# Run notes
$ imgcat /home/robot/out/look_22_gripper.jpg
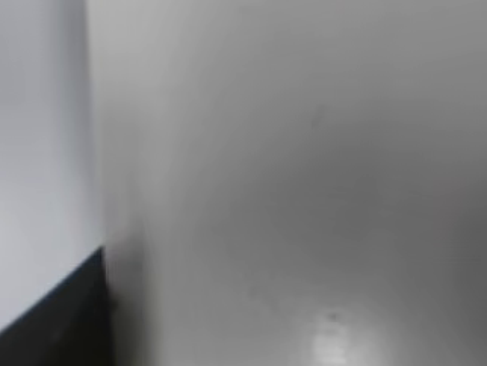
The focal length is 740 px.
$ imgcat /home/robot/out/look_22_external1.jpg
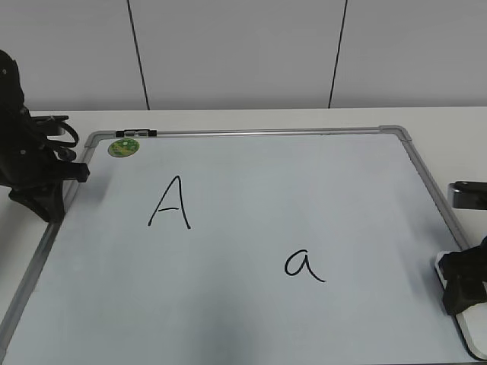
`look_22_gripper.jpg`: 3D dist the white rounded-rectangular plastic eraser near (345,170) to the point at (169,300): 2.9 centimetres.
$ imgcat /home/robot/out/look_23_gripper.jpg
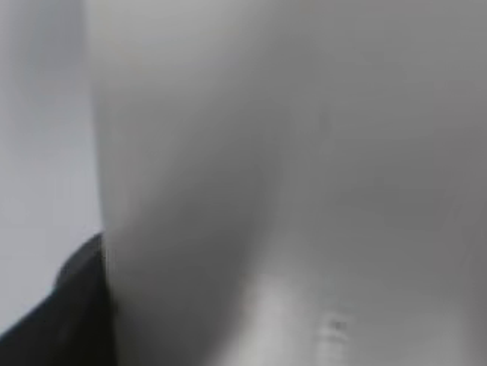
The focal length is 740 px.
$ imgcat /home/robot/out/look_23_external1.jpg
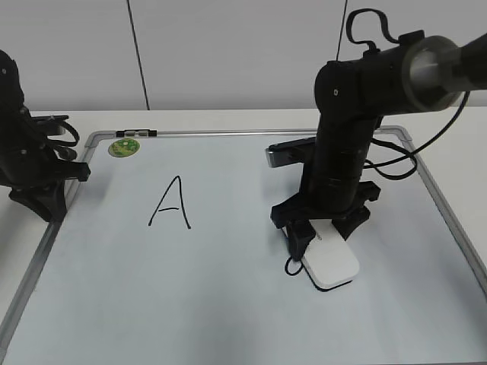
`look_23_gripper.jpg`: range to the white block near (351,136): 9.3 centimetres.
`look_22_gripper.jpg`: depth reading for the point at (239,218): 9.3 centimetres.
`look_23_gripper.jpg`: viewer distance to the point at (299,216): 9.9 centimetres.
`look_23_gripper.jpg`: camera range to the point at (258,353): 10.8 centimetres.
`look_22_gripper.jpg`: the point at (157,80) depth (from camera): 8.8 centimetres.
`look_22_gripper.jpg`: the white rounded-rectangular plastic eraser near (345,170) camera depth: 8.8 centimetres.
